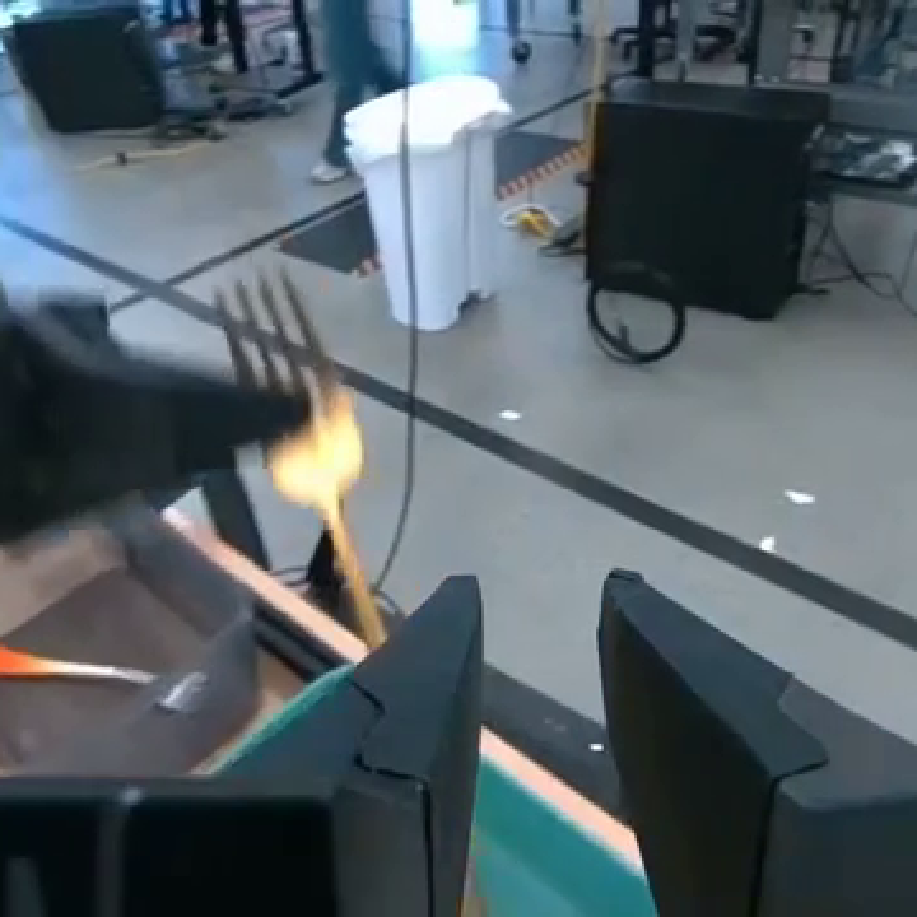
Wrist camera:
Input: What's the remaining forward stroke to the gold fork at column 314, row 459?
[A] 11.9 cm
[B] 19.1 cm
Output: A
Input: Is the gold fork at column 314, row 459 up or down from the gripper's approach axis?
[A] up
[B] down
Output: B
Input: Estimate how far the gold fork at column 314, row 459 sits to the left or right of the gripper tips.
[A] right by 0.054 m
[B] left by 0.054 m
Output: B
